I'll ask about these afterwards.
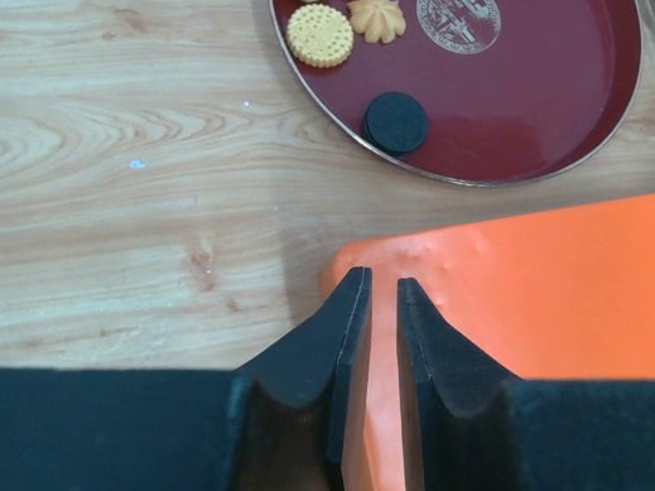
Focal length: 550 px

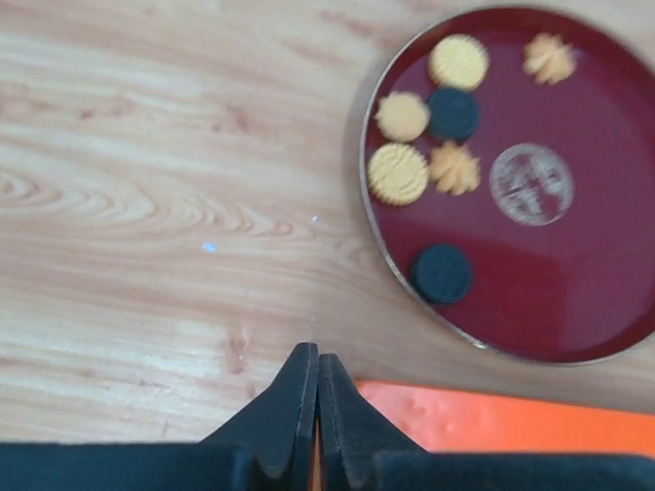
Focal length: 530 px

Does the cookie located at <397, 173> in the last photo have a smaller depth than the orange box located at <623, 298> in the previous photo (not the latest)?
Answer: no
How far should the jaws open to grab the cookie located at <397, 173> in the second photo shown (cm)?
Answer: 4.8
